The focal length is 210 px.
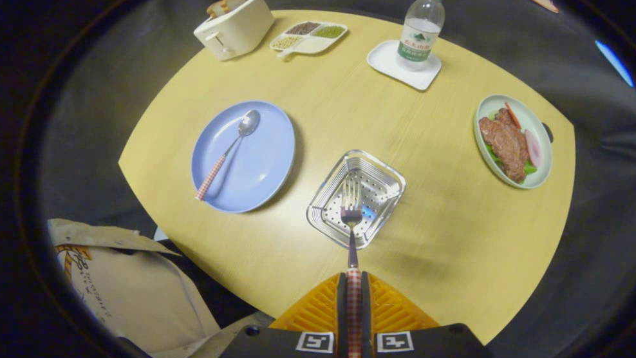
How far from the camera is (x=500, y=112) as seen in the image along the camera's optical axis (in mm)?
259

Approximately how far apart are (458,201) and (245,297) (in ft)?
1.365

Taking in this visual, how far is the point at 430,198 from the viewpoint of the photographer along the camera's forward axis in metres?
0.286

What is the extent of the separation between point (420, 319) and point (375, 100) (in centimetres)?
36.2

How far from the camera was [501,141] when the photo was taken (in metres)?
0.245

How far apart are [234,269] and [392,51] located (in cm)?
58.2

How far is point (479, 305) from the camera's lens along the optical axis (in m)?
0.220

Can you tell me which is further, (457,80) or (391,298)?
(457,80)

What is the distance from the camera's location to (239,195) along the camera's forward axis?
13.44 inches

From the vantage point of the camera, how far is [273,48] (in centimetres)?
39.9

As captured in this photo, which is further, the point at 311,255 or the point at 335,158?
the point at 335,158

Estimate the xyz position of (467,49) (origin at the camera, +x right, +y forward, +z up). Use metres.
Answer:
(0.349, 0.332, 0.400)

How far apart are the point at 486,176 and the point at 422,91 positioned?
0.696ft

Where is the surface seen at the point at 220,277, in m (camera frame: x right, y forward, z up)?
(-0.196, 0.328, -0.205)

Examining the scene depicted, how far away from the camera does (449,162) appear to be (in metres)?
0.291

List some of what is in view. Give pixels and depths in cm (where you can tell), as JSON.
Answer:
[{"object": "holder", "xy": [356, 198]}, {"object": "yellow table", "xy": [443, 229], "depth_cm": 27.1}, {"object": "water bottle", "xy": [421, 29]}, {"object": "paper bag", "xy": [127, 288]}, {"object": "cream toaster", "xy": [236, 27]}, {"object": "white tray", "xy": [391, 62], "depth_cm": 34.8}]

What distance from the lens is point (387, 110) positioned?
0.331m

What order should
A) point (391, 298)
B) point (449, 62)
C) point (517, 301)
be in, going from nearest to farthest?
point (391, 298) < point (517, 301) < point (449, 62)
